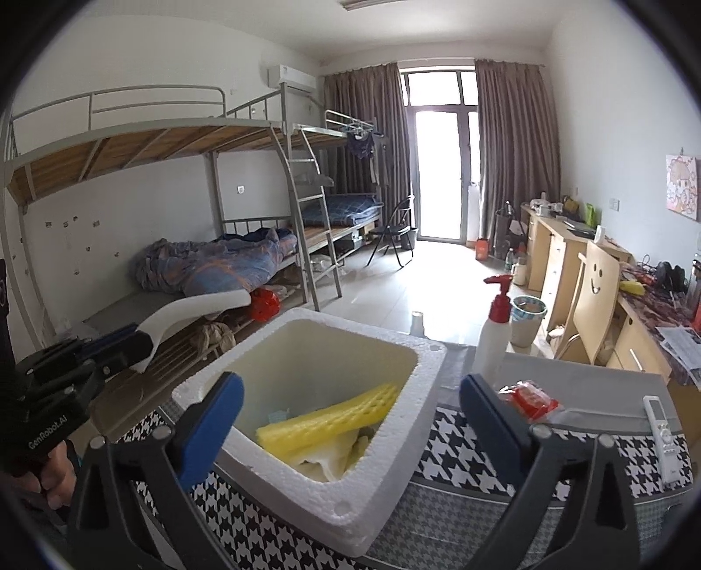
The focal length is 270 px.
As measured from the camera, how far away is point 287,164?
1643 mm

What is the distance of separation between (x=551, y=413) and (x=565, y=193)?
3.346 meters

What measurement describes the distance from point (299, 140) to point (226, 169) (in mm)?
886

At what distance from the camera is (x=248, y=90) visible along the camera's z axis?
2241mm

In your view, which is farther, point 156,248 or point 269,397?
point 156,248

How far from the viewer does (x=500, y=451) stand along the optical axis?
0.069 meters

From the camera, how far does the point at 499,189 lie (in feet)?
9.507

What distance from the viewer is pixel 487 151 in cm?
275.5

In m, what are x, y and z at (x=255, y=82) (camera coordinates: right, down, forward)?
(-1.133, -2.576, 2.268)

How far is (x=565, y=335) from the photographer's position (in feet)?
3.657

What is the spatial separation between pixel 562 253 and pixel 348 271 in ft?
6.980

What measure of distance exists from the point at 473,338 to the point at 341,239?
199.7 centimetres

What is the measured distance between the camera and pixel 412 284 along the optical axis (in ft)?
8.241

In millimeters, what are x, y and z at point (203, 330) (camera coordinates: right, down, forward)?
(-957, 207, 1559)

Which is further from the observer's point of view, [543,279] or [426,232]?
[426,232]

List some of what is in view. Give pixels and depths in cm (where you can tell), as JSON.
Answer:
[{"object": "white styrofoam box", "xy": [396, 434], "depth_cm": 14.9}, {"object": "red packet", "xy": [532, 399], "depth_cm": 29.9}, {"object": "white remote", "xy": [661, 430]}, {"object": "strip", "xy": [197, 307], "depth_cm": 15.5}, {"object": "yellow foam net", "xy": [328, 421]}]

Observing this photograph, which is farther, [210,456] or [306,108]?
[306,108]

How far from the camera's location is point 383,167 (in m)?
3.363
